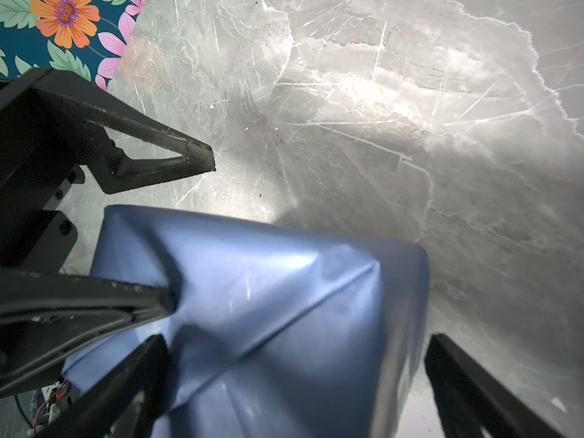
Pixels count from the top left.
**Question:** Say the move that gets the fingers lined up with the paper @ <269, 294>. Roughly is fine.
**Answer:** left by 7mm, up by 28mm

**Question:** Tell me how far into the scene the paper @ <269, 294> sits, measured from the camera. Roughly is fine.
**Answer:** 77mm

